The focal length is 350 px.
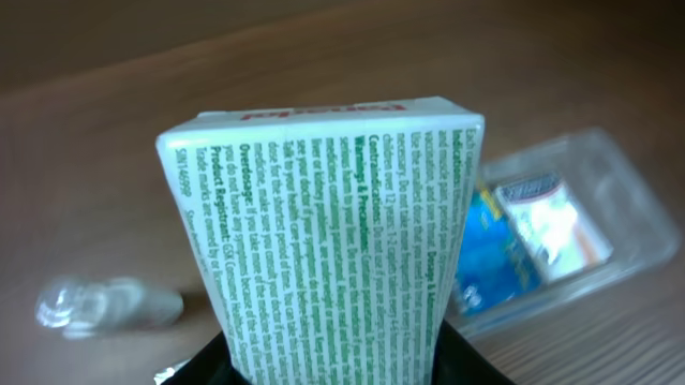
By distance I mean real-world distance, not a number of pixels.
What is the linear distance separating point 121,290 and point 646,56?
74.9cm

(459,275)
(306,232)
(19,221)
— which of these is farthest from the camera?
(19,221)

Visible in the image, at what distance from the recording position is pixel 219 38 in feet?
1.631

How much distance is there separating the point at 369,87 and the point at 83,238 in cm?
38.7

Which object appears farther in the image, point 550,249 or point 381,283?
point 550,249

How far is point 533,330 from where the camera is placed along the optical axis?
0.364 metres

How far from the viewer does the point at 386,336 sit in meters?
0.066

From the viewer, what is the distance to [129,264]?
36.7cm

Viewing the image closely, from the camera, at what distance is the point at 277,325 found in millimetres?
64

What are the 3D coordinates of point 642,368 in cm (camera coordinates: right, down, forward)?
(31.1, 18.2, 35.6)

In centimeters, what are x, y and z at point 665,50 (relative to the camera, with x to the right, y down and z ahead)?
(50.6, -22.2, 53.9)

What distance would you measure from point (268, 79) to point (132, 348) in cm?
35.0

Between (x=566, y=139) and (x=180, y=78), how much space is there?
52.4 cm

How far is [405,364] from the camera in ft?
0.226

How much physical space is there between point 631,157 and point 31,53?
0.813 m

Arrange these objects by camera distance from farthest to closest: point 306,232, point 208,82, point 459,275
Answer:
point 208,82
point 459,275
point 306,232

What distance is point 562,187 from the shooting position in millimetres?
385

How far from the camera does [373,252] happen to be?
6.0 cm

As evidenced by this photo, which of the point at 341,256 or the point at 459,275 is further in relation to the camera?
the point at 459,275

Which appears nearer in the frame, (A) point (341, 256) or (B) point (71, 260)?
(A) point (341, 256)

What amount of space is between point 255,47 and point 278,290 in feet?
1.639

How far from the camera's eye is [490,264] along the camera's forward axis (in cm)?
35.0

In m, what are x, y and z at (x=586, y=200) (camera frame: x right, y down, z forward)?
(0.304, 0.009, 0.427)
